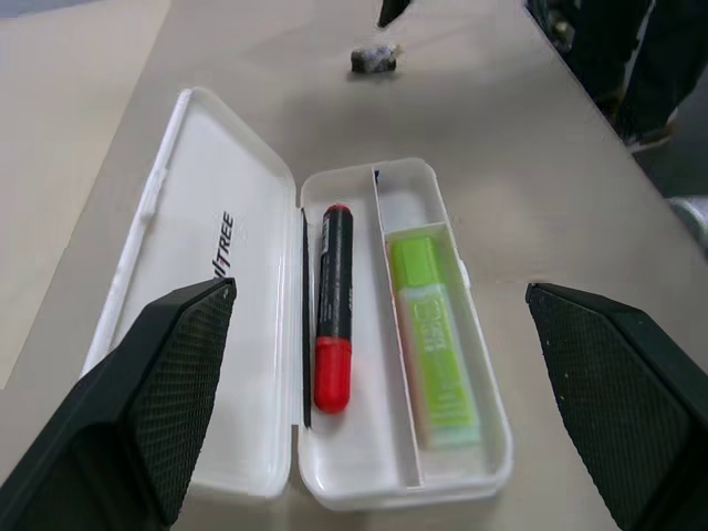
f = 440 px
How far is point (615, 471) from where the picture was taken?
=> Roughly 70 mm from the viewpoint.
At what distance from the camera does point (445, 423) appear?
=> I'd say 189 mm.
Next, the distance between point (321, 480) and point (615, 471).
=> It comes to 137 mm.
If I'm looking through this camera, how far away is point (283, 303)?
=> I'd estimate 210 mm.
